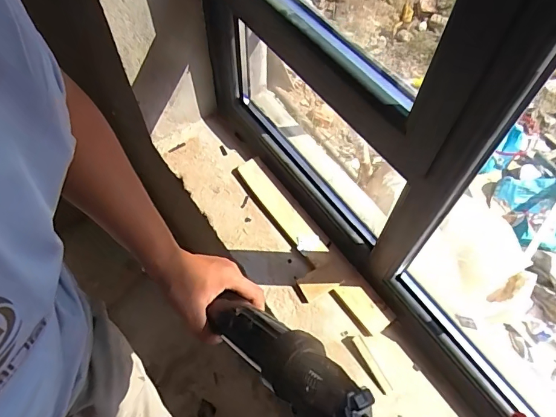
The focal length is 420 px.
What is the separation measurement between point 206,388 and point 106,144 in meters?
1.290

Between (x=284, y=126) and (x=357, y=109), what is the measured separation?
0.572 metres

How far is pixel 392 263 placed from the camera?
2.844 ft

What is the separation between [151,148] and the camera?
1.145 m

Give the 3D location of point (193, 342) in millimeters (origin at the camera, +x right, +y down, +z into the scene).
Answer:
(-320, 504, 1592)

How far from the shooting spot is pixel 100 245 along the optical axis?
1593 mm

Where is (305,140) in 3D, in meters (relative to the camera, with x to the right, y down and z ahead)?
(0.078, -0.192, 1.195)

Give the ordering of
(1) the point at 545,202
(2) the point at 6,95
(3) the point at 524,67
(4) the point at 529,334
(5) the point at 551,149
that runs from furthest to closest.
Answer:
(5) the point at 551,149, (1) the point at 545,202, (4) the point at 529,334, (3) the point at 524,67, (2) the point at 6,95

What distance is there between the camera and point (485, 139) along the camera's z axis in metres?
0.548

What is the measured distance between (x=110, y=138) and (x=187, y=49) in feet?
2.013

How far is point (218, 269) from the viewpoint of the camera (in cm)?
50.7

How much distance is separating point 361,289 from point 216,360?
0.837 metres

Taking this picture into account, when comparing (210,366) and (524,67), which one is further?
(210,366)

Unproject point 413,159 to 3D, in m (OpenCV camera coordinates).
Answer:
(0.202, -0.073, 0.633)

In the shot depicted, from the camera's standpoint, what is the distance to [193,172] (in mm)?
1130

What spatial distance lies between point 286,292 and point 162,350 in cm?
82.0

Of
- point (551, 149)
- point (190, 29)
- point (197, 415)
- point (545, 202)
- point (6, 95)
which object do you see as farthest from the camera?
point (551, 149)

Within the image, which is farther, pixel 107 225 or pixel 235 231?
pixel 235 231

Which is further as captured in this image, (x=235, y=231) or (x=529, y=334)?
(x=529, y=334)

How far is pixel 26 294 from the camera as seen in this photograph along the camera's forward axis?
249 mm

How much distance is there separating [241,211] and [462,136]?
629mm

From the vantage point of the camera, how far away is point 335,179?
1.118 meters

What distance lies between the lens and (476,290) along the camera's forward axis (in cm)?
143.9
